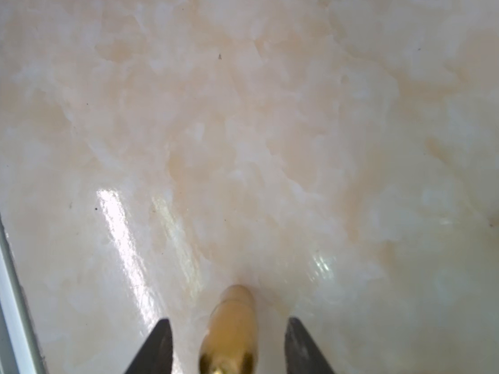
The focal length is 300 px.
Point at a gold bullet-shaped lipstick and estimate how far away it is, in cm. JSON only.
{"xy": [229, 357], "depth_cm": 8.0}
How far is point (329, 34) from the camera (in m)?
0.172
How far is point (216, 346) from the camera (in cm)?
8.4
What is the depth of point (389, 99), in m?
0.162
